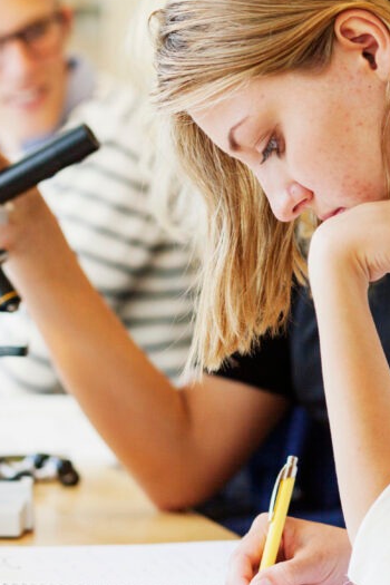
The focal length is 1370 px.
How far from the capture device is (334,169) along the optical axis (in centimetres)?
115

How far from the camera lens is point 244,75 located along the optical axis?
3.63 feet

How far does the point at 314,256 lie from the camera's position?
1.13 meters

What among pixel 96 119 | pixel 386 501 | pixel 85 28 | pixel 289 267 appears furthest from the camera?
pixel 85 28

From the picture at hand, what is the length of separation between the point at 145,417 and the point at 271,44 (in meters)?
0.64

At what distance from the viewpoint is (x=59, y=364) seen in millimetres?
1597

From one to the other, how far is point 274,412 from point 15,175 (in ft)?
1.61

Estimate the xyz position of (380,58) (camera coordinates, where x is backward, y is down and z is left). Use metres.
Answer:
(-1.11, -0.19, -0.15)

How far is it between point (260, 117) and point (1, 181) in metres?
0.36

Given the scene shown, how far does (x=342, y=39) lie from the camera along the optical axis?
1.10 metres

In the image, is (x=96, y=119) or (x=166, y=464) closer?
(x=166, y=464)

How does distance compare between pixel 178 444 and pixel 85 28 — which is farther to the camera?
pixel 85 28

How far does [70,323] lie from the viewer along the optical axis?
1578 millimetres

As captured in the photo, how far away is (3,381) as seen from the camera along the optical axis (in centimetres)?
242

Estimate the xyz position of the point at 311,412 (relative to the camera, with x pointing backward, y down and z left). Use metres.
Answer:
(-1.68, 0.15, -0.14)

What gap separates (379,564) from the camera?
3.44ft

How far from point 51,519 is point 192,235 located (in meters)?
0.51

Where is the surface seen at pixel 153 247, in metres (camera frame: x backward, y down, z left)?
(-2.35, -0.08, 0.07)

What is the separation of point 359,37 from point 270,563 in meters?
0.44

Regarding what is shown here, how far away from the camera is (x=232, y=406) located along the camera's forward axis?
1.68 meters

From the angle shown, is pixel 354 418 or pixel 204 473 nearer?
pixel 354 418

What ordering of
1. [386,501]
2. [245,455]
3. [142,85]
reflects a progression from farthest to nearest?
1. [142,85]
2. [245,455]
3. [386,501]

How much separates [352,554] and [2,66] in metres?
1.80
